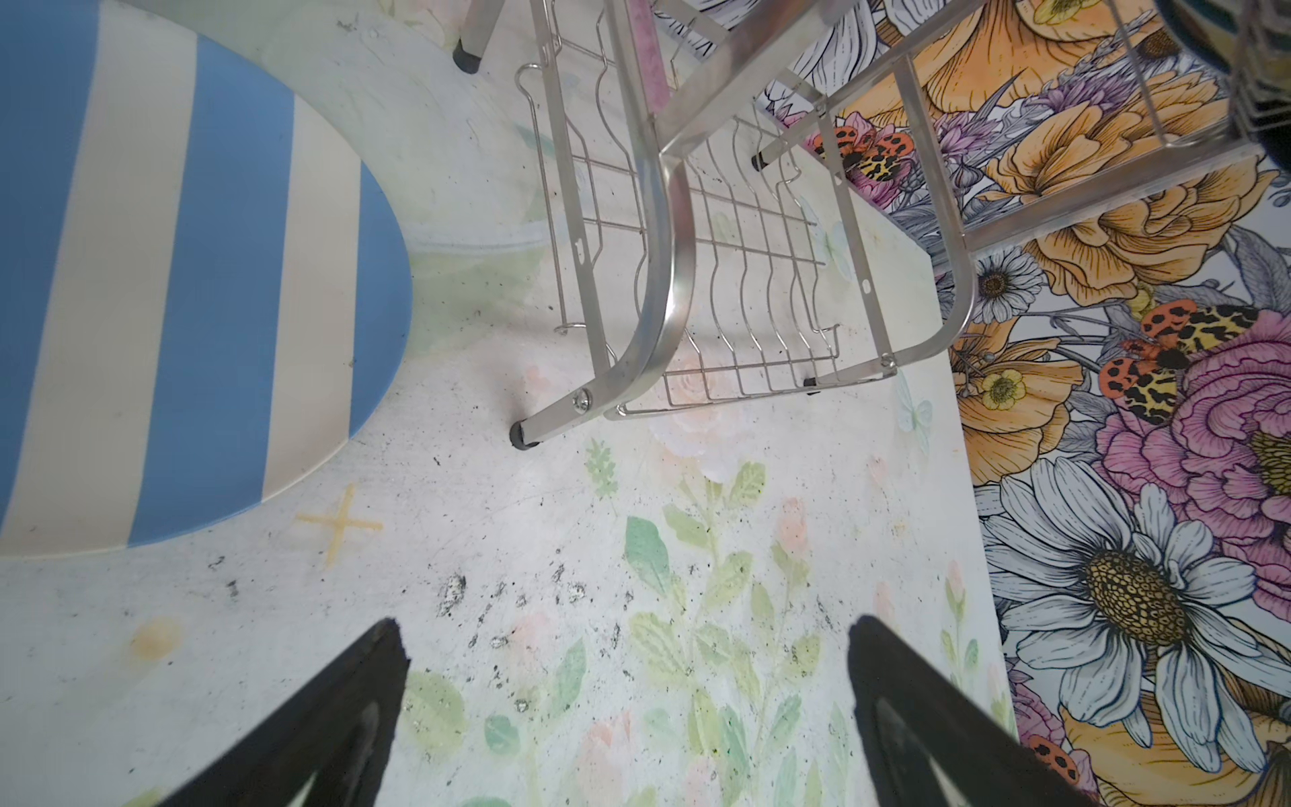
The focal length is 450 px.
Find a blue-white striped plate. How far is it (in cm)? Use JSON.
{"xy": [208, 284], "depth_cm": 18.9}
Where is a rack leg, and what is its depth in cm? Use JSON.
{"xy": [468, 48], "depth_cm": 27.9}
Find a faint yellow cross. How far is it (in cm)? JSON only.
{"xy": [338, 522], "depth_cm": 20.0}
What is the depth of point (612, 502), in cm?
28.7
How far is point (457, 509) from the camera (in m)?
0.230
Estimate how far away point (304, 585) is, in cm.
18.8
